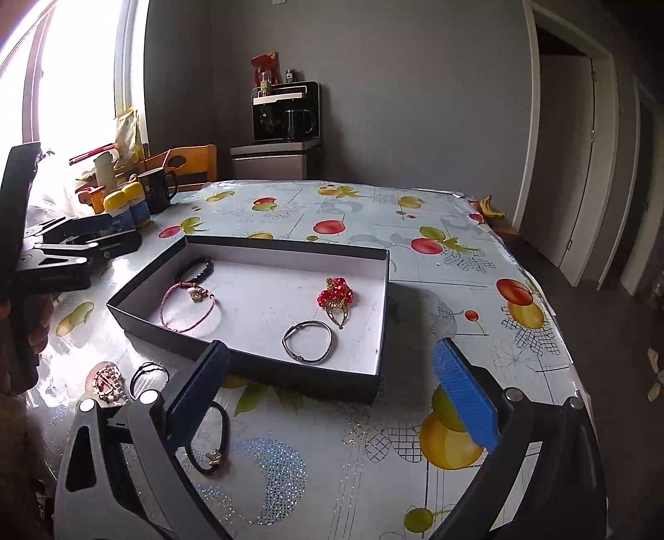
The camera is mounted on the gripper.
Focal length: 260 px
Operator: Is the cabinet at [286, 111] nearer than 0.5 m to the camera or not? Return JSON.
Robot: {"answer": false}
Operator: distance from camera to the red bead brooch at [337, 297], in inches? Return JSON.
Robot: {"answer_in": 10.5}
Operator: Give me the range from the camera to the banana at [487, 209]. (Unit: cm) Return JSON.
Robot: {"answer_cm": 103.3}
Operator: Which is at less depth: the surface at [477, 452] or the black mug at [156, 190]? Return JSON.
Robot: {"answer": "surface at [477, 452]"}
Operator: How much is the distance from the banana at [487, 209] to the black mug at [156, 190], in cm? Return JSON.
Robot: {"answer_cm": 131.9}
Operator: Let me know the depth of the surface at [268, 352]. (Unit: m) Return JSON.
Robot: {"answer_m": 0.214}
